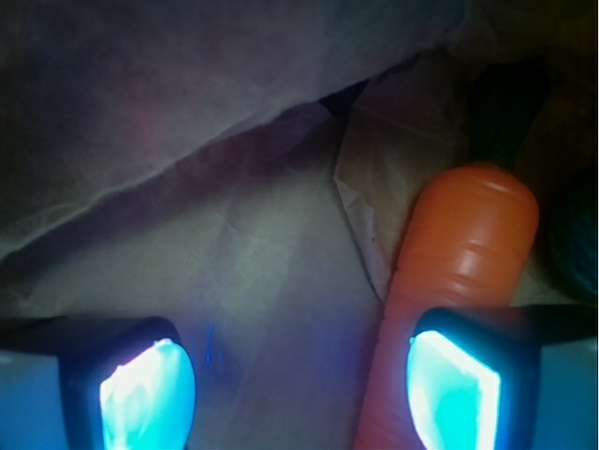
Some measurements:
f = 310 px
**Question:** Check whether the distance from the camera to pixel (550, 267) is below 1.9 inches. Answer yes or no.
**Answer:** no

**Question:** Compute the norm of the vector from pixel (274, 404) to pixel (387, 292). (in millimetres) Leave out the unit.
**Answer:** 41

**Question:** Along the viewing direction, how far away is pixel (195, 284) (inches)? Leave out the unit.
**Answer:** 3.3

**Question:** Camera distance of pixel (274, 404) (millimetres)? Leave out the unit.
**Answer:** 75

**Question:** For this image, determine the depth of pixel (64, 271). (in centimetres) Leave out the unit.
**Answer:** 8.5

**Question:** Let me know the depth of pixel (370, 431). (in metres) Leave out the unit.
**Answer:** 0.072

